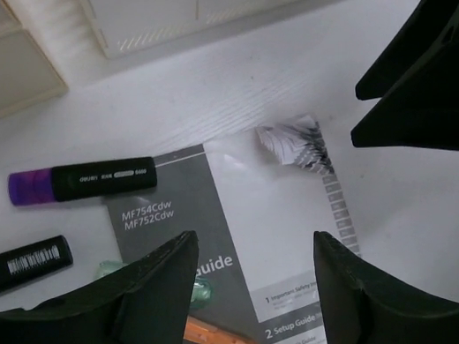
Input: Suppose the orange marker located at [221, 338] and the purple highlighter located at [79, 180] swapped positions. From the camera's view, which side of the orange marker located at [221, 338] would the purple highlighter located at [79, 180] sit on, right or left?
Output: Right.
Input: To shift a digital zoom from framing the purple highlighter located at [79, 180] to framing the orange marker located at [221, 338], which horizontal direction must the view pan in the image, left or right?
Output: Right.
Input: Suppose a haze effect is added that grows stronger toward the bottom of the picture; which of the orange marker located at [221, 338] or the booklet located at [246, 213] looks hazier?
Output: The orange marker.
